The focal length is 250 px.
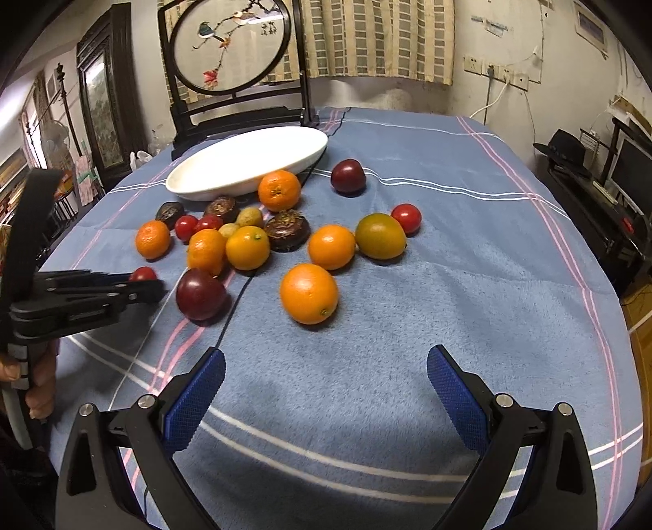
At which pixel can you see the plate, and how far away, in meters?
(249, 163), 0.366 meters

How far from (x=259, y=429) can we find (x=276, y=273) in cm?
12.2

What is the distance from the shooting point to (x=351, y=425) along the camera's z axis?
0.120 meters

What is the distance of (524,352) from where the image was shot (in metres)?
0.129

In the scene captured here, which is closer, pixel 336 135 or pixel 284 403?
pixel 284 403

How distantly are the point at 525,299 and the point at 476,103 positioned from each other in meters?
1.156

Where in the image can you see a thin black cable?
[232, 310]

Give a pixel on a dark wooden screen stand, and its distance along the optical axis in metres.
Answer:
[232,102], 0.446 metres

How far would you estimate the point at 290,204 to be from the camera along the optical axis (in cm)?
25.2

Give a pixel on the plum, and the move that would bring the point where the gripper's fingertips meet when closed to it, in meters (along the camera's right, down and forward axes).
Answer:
(201, 294), offset (-0.087, -0.025, 0.026)

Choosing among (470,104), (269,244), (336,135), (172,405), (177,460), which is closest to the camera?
(172,405)

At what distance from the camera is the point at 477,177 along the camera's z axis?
11.79 inches

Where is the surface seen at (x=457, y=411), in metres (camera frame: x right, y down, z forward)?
(0.049, 0.050, 0.075)

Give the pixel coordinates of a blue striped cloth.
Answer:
(448,245)

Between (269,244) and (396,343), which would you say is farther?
(269,244)

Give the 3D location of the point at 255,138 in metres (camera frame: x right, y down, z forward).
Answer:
(-0.138, -0.267, 0.415)

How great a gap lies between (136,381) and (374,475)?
171 millimetres

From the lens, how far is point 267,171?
25.6cm

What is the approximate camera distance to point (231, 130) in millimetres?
502

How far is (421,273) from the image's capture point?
0.186m

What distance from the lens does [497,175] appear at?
29.7cm

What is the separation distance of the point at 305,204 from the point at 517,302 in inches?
9.13
